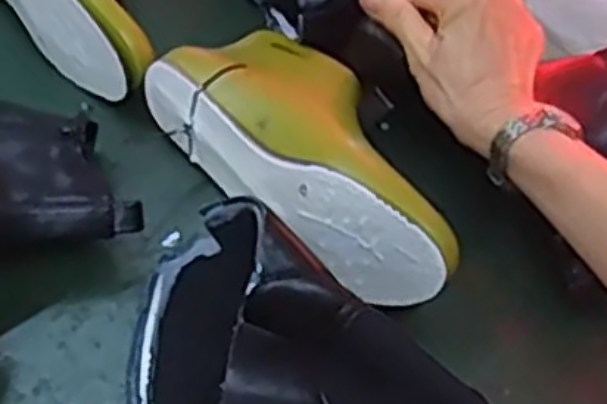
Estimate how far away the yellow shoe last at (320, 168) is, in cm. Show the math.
Edges: (169, 50), (452, 274)
Physical size ≈ 22.8 cm
Size in the image = sqrt((452 - 169)^2 + (274 - 50)^2) = 361 px
Focal length ≈ 920 px
Distance = focal length * physical size / size in the image = 920 * 22.8 / 361 = 58.1 cm
